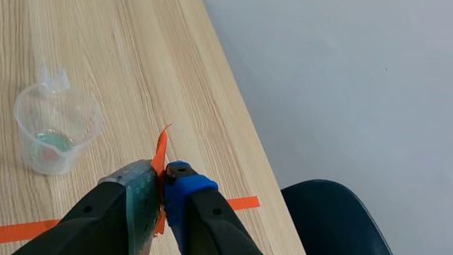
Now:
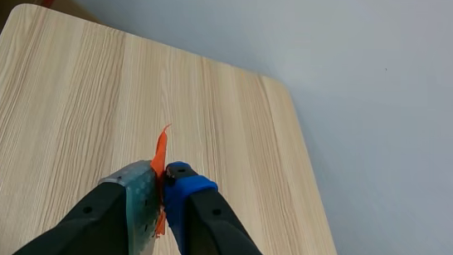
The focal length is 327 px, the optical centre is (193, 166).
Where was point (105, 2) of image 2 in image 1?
out of view
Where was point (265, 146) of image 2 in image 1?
[171, 12]
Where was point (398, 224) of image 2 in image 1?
[294, 85]
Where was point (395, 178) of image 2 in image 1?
[286, 42]
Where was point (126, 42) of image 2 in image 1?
out of view
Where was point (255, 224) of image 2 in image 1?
[170, 71]
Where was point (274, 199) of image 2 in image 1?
[184, 53]
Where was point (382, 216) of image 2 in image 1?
[281, 80]
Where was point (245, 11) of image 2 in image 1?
out of view
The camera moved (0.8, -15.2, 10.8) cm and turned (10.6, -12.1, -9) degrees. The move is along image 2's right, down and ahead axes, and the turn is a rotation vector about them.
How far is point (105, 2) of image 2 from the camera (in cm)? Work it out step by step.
Same point in image 1: out of view, so can't triangulate
Depth by eye: about 90.9 cm
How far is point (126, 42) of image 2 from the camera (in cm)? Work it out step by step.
Same point in image 1: out of view, so can't triangulate
Depth by eye: about 63.4 cm
